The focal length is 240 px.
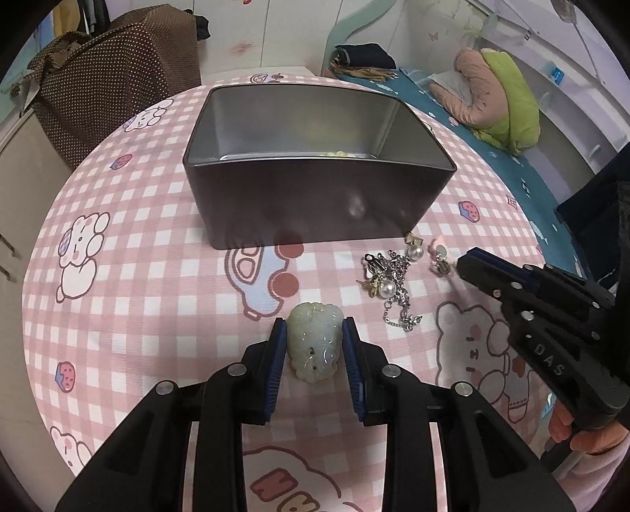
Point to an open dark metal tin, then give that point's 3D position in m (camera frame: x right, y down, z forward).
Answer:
[315,166], at (0.000, -0.043, 0.101)

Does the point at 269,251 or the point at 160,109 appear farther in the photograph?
the point at 160,109

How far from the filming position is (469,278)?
141mm

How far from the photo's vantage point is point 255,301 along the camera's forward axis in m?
0.14

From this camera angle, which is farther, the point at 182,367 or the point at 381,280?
the point at 381,280

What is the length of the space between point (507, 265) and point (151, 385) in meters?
0.23

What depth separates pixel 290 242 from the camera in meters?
0.15

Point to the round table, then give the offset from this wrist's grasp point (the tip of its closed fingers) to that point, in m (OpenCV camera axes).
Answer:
[118,244], offset (-0.144, -0.049, 0.004)

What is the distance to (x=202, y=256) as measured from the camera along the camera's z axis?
142 millimetres

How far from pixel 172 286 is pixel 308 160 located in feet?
0.35

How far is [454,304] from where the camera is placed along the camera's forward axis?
0.505 feet

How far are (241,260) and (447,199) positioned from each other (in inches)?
7.64

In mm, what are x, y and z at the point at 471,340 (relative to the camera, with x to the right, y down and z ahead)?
(110, 55, 142)

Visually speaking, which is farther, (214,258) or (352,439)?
(214,258)

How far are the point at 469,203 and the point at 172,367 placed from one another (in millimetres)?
288

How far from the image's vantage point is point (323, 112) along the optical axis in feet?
0.54

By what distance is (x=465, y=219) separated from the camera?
0.652ft

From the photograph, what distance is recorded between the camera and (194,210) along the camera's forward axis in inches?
6.18

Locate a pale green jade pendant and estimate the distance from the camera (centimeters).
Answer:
[314, 341], 11.9 centimeters

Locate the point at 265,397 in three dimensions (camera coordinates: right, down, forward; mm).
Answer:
(-17, 43, 70)
